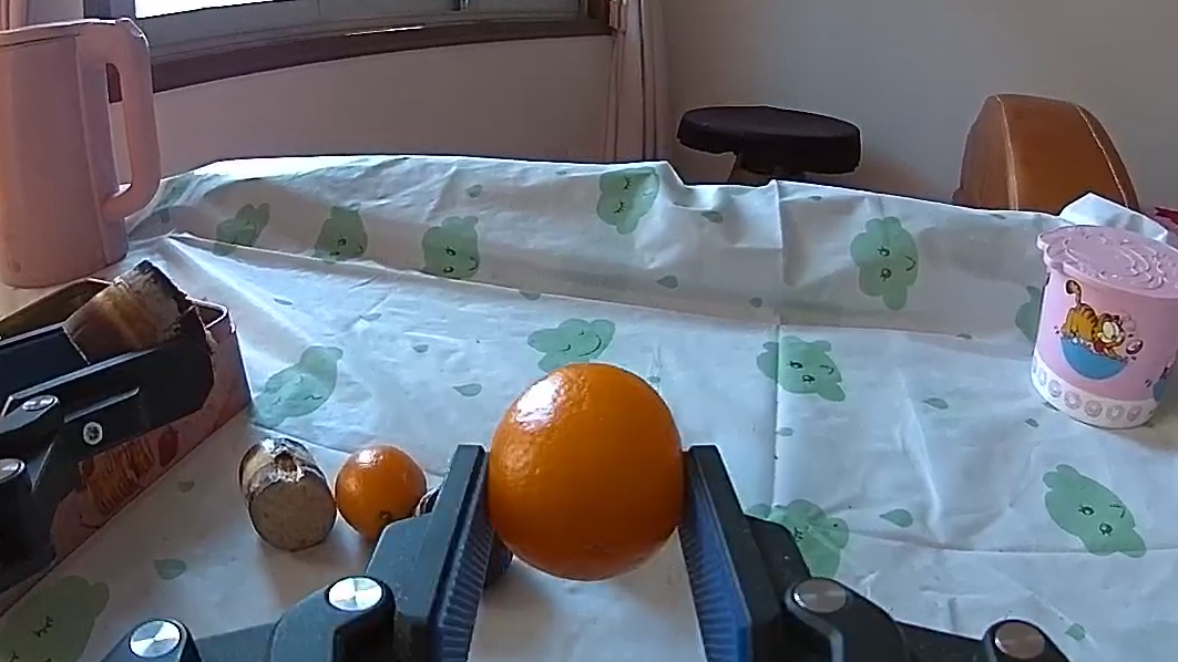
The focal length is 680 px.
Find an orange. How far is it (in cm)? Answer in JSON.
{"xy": [586, 453], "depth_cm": 10.4}
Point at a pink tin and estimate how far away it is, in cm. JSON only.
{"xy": [1123, 292], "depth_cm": 24.9}
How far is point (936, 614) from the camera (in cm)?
18.6
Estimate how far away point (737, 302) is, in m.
0.405
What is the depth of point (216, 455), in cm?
26.7
